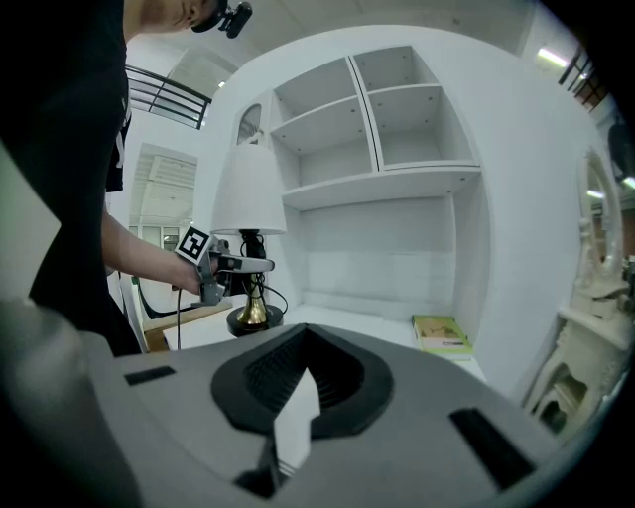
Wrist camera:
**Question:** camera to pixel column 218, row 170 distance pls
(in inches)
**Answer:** 46.3

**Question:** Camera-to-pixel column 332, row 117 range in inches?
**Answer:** 18.7

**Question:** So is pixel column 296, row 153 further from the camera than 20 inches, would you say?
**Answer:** yep

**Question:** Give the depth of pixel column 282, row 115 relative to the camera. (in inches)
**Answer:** 23.7

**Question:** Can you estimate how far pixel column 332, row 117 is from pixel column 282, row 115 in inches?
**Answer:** 12.6

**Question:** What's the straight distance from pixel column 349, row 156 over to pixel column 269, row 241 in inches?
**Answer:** 21.1

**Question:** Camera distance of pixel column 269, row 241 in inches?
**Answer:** 22.3

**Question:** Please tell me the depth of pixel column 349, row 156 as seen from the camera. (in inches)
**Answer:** 24.7

